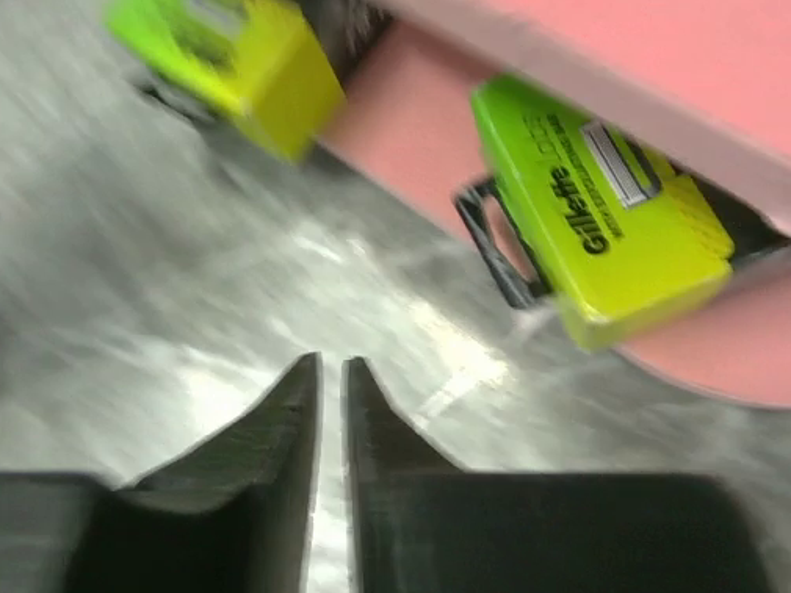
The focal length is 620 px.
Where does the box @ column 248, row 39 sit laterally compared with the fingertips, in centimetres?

Looks like 4.0 centimetres to the left.

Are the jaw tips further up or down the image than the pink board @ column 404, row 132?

The jaw tips are further down in the image.

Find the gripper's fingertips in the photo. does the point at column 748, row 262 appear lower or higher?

The point at column 748, row 262 is higher in the photo.

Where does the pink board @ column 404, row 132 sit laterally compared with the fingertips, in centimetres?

Looks like 2.9 centimetres to the right.

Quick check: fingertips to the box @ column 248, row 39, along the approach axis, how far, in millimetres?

167 millimetres ahead.

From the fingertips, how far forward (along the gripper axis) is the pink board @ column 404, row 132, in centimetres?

Something like 16.4 centimetres.

